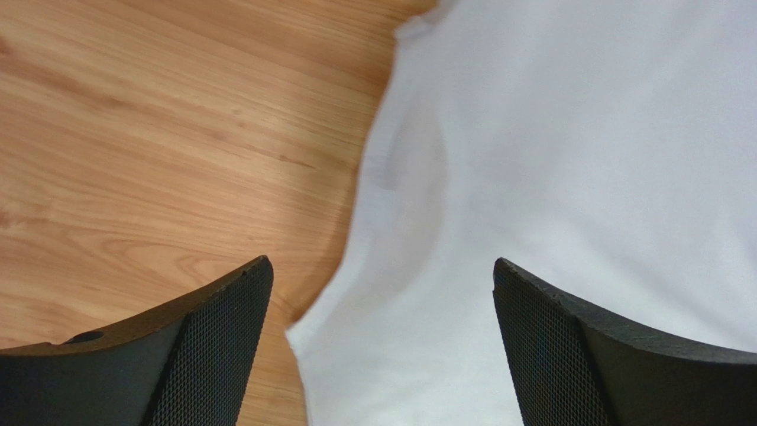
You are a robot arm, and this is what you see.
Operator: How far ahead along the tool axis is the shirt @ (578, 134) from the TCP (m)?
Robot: Around 0.113m forward.
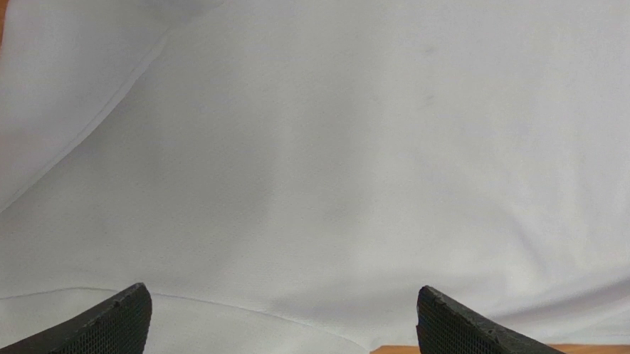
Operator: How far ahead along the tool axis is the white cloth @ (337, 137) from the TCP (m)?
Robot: Around 0.084m forward.
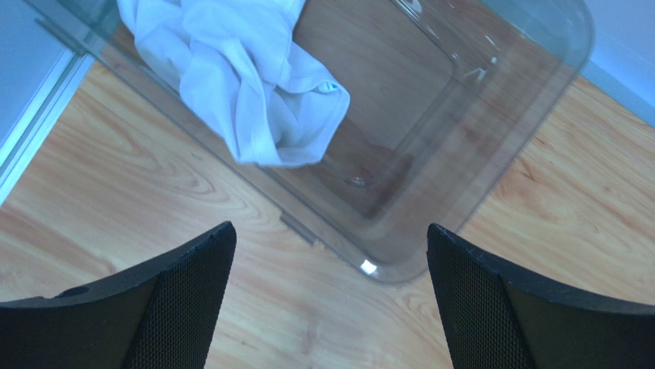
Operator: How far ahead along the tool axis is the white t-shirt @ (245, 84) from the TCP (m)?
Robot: Around 0.161m forward.
